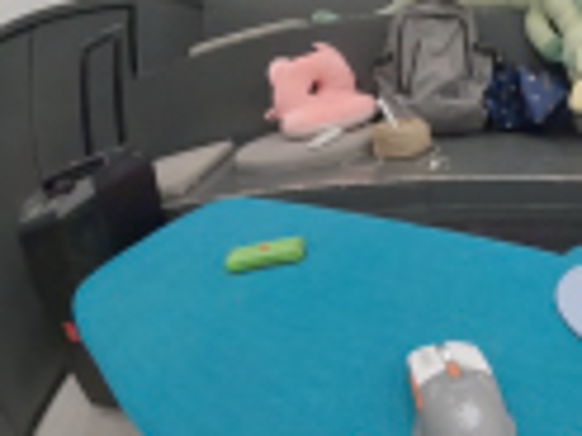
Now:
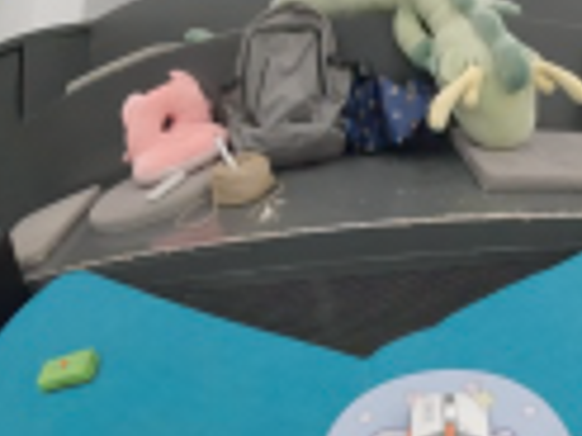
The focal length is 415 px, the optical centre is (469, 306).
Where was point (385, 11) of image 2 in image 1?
[518, 10]
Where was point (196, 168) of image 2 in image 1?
[355, 125]
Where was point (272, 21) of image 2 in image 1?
[420, 8]
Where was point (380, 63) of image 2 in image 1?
[514, 55]
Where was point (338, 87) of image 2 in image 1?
[482, 71]
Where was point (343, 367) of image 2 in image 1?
[549, 254]
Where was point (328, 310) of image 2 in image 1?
hidden
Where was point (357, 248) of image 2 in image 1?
[519, 196]
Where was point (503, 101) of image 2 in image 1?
out of view
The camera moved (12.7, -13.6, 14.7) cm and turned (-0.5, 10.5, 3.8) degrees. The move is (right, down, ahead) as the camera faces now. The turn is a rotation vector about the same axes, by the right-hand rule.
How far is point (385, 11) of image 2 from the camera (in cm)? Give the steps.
Same point in image 1: (518, 10)
Lens distortion: too large to triangulate
Estimated depth ≈ 91.0 cm
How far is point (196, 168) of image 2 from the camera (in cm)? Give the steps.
Same point in image 1: (355, 125)
Lens distortion: too large to triangulate
Estimated depth ≈ 83.0 cm
